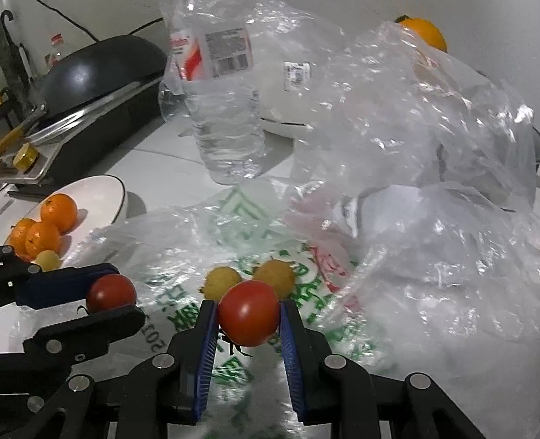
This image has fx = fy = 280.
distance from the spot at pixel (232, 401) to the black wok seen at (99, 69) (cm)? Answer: 50.5
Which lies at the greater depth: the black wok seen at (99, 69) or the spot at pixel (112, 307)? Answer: black wok seen at (99, 69)
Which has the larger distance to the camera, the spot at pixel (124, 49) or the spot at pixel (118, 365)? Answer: spot at pixel (124, 49)
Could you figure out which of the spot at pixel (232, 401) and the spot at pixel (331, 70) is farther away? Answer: spot at pixel (331, 70)
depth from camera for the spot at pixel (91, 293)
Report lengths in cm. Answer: 11.5
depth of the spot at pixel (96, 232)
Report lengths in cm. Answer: 16.8
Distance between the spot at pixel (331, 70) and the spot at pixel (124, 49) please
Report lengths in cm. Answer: 43.5
